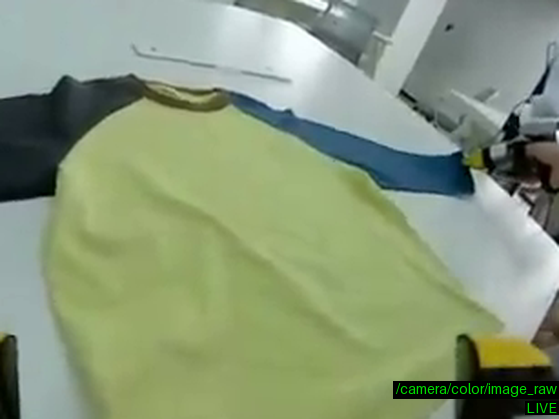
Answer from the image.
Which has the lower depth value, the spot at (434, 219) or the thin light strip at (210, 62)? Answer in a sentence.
Between the spot at (434, 219) and the thin light strip at (210, 62), the one that comes first in depth is the spot at (434, 219).
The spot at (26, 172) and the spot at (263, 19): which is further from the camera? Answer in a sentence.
Of the two, the spot at (26, 172) and the spot at (263, 19), the farther is the spot at (263, 19).
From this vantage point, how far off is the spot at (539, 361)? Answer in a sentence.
From the lens, the spot at (539, 361) is about 84 mm away.
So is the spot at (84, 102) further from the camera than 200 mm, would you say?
Yes.
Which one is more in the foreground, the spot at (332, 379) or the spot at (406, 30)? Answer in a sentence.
Of the spot at (332, 379) and the spot at (406, 30), the camera is closer to the spot at (332, 379).
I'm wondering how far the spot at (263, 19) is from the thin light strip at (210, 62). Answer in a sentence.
A straight line from the thin light strip at (210, 62) to the spot at (263, 19) would be 651 mm long.
